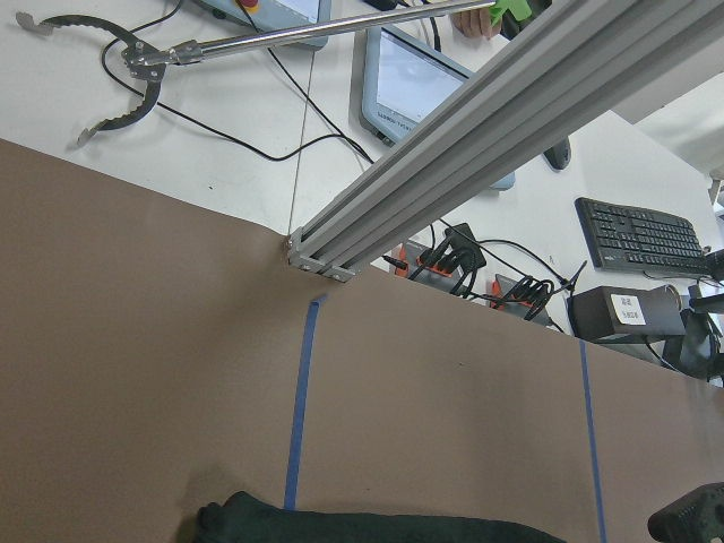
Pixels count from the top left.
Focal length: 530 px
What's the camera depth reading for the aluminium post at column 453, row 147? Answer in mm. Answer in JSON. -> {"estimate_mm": 337}
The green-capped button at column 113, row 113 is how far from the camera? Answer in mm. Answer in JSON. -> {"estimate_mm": null}
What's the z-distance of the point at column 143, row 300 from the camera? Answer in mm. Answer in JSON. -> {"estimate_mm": 410}
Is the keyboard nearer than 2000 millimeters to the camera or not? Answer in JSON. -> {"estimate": true}
